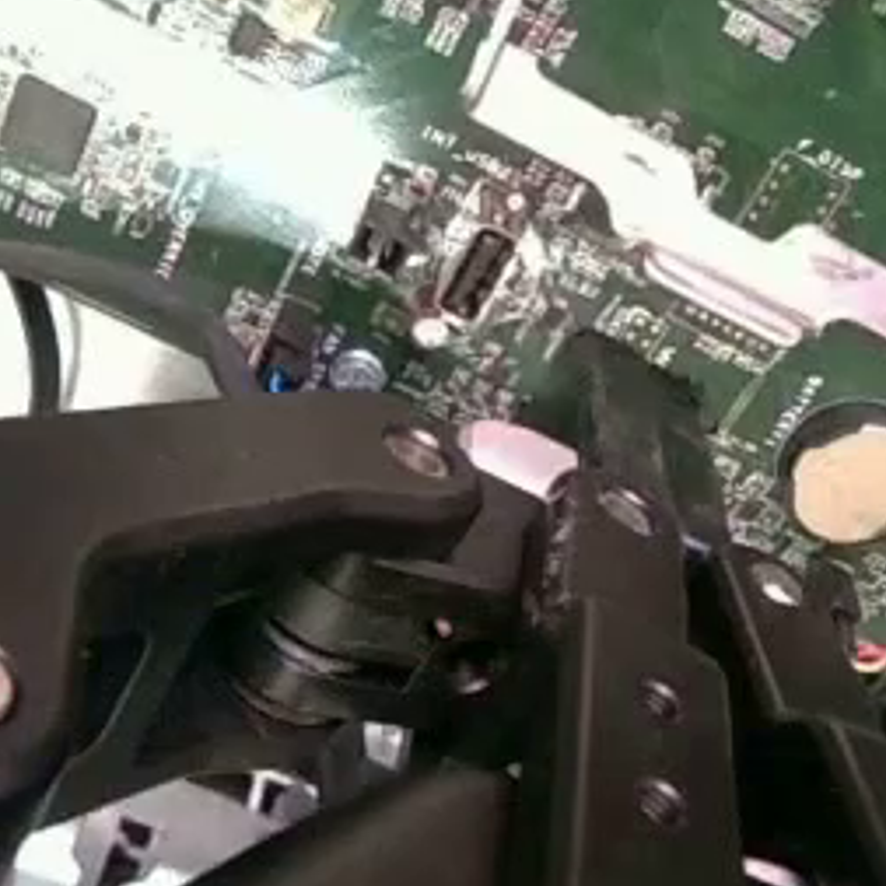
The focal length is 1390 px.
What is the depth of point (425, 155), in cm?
18.6
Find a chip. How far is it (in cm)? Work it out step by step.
Location: (43, 127)
Edges: (8, 108), (86, 147)
Size in the image = sqrt((86 - 8)**2 + (147 - 108)**2) = 87 px
Real size ~ 1.1 cm
Distance from the camera = focal length * real size / size in the image = 1390 * 1.1 / 87 = 17.6 cm
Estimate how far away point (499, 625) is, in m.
0.11
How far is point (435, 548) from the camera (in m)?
0.11
